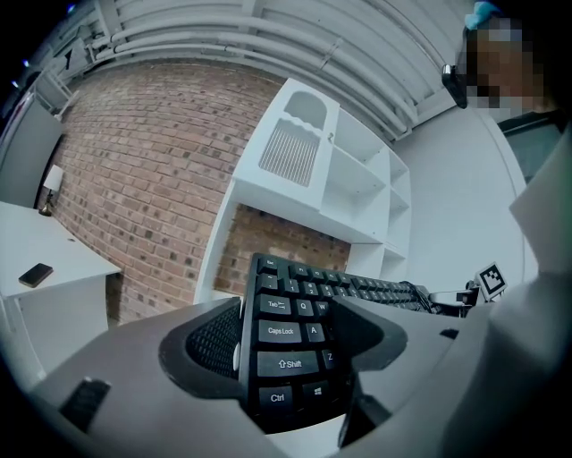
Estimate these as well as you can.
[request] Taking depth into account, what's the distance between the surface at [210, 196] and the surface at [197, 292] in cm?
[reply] roughly 48.8 cm
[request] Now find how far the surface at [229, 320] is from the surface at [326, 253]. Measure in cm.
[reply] It's about 81.5 cm.
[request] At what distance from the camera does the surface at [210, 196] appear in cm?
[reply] Around 63.6 cm.
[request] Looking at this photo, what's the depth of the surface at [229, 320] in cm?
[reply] Its depth is about 6.7 cm.
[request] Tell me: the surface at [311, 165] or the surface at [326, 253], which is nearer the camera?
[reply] I'd say the surface at [311, 165].
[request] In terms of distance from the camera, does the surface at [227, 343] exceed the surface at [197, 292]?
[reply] No.
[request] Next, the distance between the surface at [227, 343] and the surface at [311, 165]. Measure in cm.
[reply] ~51.2 cm
